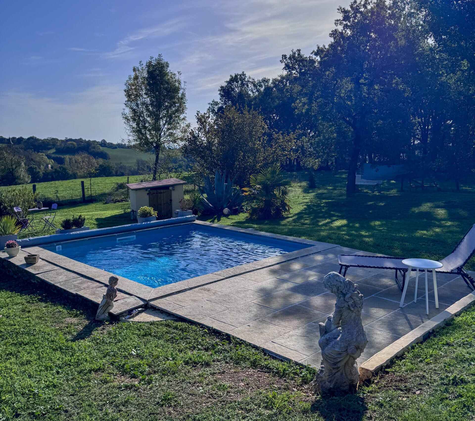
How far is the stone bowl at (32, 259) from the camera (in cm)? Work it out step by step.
Opposite edges: (24, 258), (39, 258)
Actual span ≈ 34.9 cm
Span in the image = 39 − 24 = 15 px
Focal length ≈ 390 px
Depth = focal length × actual span ÷ span in the image = 390 × 34.9 ÷ 15 = 907.4 cm
